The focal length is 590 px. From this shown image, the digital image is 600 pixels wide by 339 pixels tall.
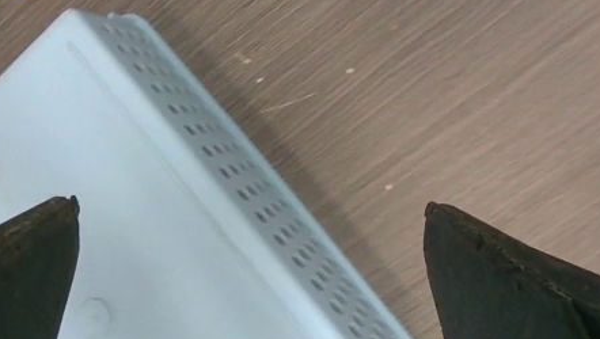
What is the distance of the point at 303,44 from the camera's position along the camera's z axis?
35.7 cm

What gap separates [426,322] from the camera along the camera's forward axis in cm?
35.6

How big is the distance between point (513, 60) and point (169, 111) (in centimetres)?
19.6

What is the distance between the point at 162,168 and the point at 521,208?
0.203 m

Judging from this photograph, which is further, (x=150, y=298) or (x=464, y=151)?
(x=464, y=151)

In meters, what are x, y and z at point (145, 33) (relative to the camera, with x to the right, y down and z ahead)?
(-0.099, -0.087, 0.365)

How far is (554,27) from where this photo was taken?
33.4cm

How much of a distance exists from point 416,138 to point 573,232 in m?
0.101

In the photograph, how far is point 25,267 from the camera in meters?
0.114

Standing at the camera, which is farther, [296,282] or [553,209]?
[553,209]

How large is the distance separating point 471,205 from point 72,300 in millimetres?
227

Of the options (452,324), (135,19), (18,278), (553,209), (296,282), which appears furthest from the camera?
(135,19)

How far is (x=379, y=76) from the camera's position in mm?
351

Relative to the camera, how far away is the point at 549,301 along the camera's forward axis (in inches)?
3.54

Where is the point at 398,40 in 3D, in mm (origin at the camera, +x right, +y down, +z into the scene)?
(57, -77, 348)

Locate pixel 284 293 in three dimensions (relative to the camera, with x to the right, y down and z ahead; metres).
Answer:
(-0.008, 0.059, 0.282)

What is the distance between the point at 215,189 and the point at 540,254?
0.196 metres

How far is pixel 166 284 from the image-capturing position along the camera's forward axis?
0.947ft

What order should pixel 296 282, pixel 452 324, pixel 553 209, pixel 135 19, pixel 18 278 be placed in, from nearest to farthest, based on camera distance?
pixel 18 278 → pixel 452 324 → pixel 296 282 → pixel 553 209 → pixel 135 19

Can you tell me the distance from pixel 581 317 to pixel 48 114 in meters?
0.275

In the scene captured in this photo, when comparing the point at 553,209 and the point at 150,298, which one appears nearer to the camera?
the point at 150,298

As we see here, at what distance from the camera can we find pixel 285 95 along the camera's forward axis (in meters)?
0.361

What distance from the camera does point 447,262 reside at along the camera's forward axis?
135mm
